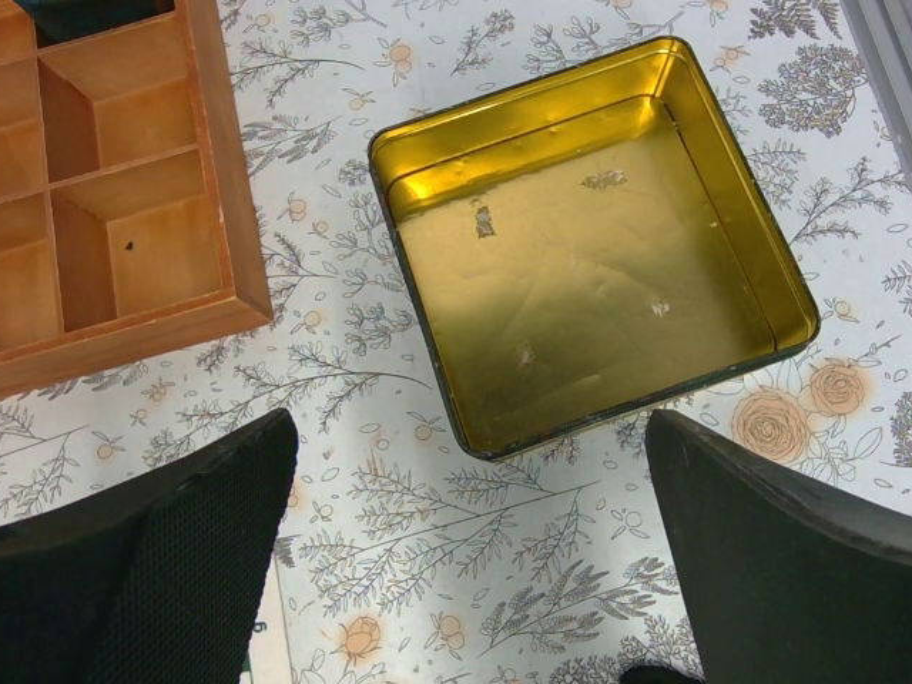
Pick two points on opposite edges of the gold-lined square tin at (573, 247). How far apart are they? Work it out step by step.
Physical size: about 17.9 cm
Edges: (415, 303), (755, 184)
Size in the image = sqrt((755 - 415)^2 + (303 - 184)^2) = 360 px
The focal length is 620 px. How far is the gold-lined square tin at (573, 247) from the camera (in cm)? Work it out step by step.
Distance = focal length * physical size / size in the image = 620 * 17.9 / 360 = 30.8 cm
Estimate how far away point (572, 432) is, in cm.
27.5
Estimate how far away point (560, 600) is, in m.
0.30
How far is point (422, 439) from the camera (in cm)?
32.4
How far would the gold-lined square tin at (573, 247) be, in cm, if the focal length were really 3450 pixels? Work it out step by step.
Distance = focal length * physical size / size in the image = 3450 * 17.9 / 360 = 171.5 cm
